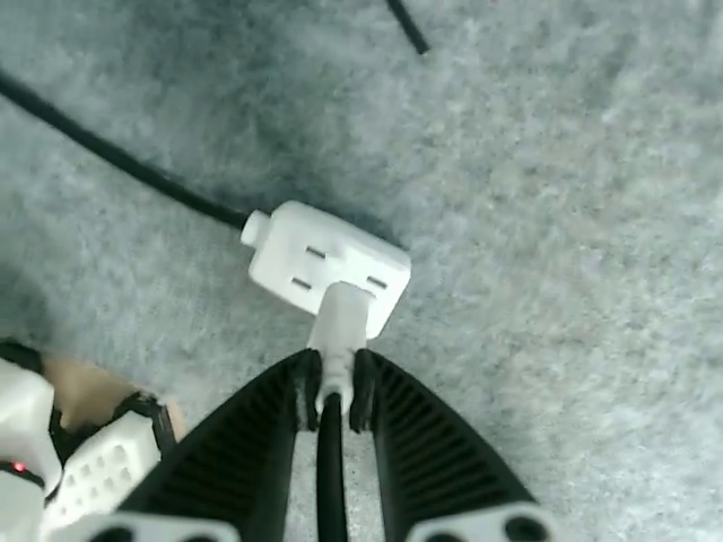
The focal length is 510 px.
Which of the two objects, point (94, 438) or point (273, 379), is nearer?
point (273, 379)

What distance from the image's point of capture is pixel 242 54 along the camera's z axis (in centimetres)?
16.1

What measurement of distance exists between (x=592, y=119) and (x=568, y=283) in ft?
0.182

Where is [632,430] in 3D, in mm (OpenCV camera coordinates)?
(99, 61, 196)

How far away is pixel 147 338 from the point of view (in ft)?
0.639

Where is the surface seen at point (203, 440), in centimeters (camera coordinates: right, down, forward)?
(-3.0, 3.0, 9.1)

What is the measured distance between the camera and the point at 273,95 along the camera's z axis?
0.164 metres

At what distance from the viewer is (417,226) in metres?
0.176

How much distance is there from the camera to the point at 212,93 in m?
0.165

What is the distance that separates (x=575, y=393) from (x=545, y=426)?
0.69 inches

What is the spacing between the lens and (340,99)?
0.164 m

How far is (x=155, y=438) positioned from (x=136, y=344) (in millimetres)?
41

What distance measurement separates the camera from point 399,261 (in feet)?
0.543

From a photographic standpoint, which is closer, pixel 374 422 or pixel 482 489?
pixel 482 489

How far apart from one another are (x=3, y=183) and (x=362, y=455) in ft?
0.545

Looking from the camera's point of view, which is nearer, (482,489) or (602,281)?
(482,489)

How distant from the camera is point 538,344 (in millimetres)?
187

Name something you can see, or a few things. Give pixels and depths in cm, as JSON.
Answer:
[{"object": "outlet socket", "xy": [329, 270], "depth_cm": 16.5}]
